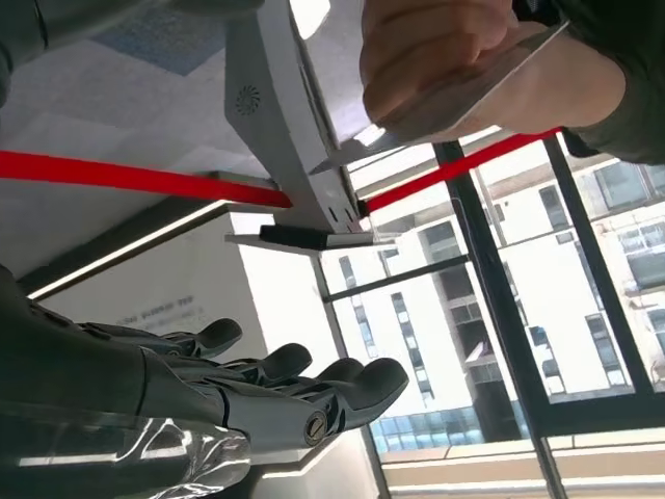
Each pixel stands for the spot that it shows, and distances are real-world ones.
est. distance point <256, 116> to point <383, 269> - 8.6 feet
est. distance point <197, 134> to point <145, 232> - 4.4 feet
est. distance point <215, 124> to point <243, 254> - 3.2 feet
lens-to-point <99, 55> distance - 5.5 feet
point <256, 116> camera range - 4.3 feet
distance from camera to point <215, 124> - 8.2 feet
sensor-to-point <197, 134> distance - 8.4 feet
